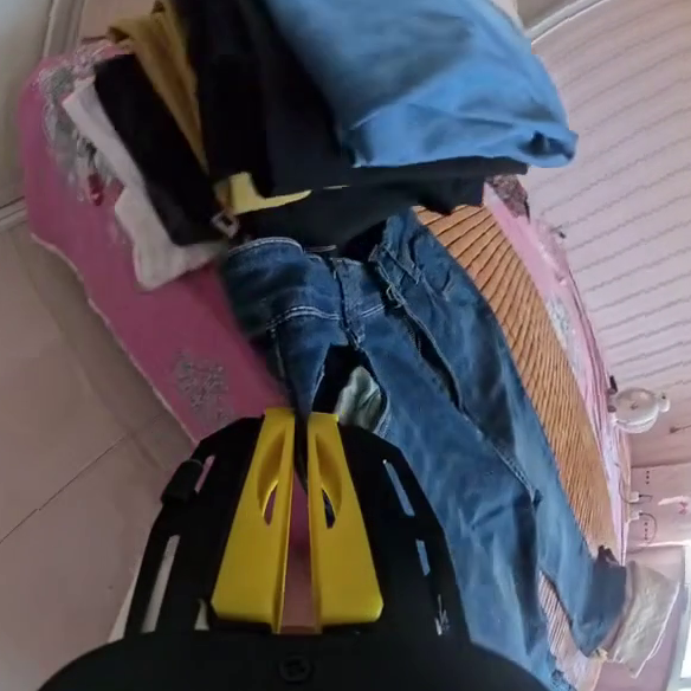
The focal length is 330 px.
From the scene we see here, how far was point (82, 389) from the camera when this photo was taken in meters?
0.551

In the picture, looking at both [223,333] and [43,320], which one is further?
[43,320]

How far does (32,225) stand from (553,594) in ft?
4.003

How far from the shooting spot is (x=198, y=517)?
6.7 centimetres

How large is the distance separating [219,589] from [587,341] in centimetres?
171.3

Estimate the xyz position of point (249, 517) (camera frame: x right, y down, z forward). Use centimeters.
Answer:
(-2.3, 4.1, 7.0)

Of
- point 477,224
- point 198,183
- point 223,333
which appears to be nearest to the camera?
point 198,183

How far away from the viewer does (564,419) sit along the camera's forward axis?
0.712 metres

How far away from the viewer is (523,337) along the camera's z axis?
645mm

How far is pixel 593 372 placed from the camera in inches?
47.51

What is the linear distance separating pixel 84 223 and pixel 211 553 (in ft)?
1.436

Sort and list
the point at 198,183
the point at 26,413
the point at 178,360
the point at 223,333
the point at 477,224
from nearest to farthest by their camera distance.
the point at 198,183
the point at 223,333
the point at 178,360
the point at 26,413
the point at 477,224

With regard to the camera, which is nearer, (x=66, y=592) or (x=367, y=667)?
(x=367, y=667)

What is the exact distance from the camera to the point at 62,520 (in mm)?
428

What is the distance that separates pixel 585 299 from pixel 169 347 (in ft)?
7.144

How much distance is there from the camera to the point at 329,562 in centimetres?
6.2

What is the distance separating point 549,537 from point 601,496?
2.120ft

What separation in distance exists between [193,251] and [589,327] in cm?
191.2

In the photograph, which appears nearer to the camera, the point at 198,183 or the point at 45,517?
the point at 198,183

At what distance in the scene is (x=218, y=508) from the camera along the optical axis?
0.071 m

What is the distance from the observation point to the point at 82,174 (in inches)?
10.42

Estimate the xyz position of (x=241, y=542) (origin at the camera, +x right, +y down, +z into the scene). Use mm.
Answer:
(-23, 44, 63)

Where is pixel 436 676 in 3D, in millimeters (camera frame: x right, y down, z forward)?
(17, 53, 36)
